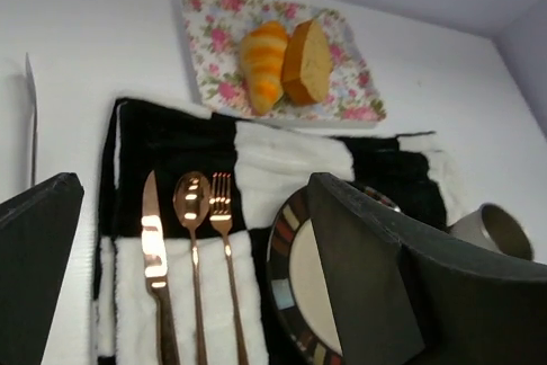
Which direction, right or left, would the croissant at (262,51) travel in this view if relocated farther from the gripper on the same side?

right

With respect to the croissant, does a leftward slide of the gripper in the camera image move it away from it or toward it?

away from it

